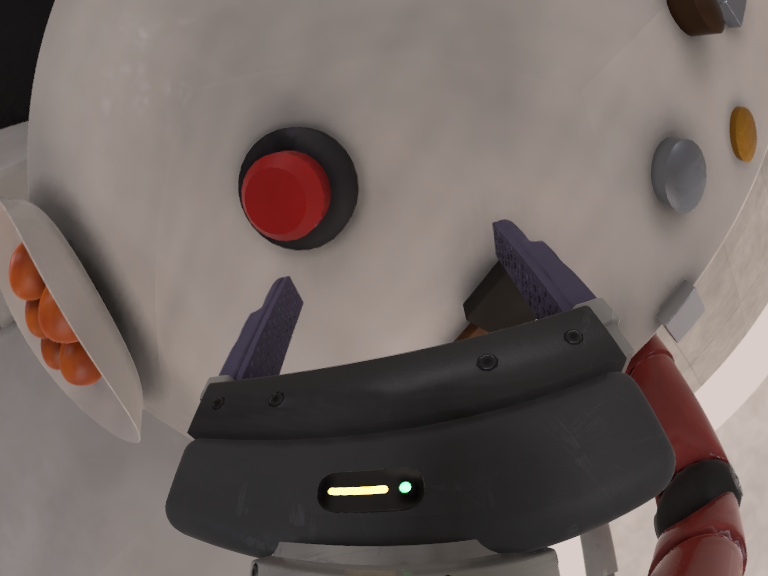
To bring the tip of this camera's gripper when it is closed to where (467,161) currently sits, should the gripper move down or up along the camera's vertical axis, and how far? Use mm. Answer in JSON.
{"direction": "up", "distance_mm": 62}

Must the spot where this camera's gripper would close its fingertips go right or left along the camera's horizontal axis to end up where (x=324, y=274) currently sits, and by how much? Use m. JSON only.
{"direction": "left", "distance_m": 0.047}

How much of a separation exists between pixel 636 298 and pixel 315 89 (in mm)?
291

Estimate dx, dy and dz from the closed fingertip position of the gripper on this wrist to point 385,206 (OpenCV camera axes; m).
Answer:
(-0.003, -0.038, 0.024)

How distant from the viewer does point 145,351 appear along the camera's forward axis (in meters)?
0.30

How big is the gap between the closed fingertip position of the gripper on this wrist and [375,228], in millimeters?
42

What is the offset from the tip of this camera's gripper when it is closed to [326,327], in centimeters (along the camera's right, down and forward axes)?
(-5.0, 4.4, 7.9)

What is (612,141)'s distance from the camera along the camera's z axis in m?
0.13

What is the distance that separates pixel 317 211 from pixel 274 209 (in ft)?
0.08

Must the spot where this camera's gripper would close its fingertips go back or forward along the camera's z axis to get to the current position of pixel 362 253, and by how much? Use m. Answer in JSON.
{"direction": "forward", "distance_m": 0.042}

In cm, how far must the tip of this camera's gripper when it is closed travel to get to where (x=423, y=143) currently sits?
7.4

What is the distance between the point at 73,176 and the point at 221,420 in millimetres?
363

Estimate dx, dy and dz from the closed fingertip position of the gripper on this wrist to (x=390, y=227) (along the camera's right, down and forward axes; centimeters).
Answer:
(0.0, -2.6, 3.1)

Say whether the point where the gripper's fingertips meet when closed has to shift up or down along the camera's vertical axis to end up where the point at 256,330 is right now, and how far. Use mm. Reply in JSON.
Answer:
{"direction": "down", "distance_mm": 31}

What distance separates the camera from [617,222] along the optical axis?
0.16 m

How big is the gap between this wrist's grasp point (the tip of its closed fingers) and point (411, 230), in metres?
0.04

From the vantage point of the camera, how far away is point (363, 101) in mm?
144

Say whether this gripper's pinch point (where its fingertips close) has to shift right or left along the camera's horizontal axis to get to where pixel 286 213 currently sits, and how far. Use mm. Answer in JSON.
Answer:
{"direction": "left", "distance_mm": 56}

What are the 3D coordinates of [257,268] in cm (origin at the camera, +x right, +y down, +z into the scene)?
(-9.7, -1.5, 20.9)

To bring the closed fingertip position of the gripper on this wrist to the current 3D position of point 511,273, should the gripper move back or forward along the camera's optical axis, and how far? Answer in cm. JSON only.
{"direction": "back", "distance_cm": 2.8}
